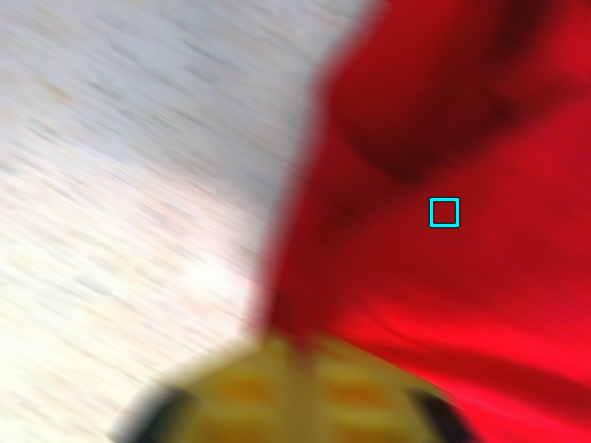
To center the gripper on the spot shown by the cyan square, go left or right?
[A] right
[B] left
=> [A]
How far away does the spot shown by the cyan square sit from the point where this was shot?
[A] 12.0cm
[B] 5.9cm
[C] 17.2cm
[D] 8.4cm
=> [A]
